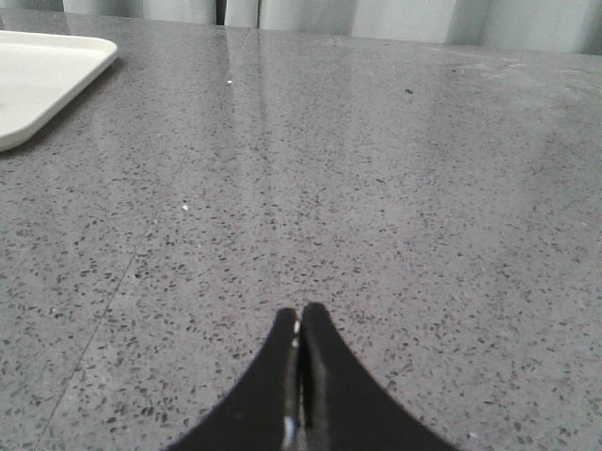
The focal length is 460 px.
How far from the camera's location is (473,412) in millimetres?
157

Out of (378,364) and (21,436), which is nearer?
(21,436)

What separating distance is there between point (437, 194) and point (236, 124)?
0.150 m

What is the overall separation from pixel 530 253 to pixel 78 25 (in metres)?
0.518

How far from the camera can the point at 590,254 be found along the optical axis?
0.235 meters

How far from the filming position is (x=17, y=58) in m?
0.409

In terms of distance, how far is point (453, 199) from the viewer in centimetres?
26.9

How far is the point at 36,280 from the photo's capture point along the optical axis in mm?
192

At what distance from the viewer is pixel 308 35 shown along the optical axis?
565 mm

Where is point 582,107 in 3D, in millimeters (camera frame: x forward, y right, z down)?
(416, 253, -95)

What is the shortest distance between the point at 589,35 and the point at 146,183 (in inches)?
22.99

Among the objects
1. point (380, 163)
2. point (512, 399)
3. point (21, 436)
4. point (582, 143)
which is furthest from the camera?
point (582, 143)

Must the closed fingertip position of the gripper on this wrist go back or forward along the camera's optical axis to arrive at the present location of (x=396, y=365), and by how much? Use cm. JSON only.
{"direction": "forward", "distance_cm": 5.4}

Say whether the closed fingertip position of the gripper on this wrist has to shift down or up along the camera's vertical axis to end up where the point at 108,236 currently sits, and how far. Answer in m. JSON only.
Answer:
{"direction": "up", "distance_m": 0.022}

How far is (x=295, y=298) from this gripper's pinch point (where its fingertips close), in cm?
7.8

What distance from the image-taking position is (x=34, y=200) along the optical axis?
0.238m

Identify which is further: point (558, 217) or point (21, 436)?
point (558, 217)

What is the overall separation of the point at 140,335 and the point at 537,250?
0.626 feet

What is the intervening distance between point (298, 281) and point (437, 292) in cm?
6.1

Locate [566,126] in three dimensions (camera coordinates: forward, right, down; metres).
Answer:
(0.377, 0.216, -0.071)

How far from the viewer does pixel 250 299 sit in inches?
7.56

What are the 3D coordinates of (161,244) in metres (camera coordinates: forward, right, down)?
(0.217, -0.064, 0.014)

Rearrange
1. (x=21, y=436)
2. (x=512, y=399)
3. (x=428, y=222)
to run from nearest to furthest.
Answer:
(x=21, y=436) → (x=512, y=399) → (x=428, y=222)

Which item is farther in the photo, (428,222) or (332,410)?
(428,222)

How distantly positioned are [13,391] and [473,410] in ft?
0.496

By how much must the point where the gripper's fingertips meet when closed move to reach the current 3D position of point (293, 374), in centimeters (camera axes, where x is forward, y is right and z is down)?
(-3.5, -0.4, -0.4)

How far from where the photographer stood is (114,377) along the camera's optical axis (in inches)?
6.20
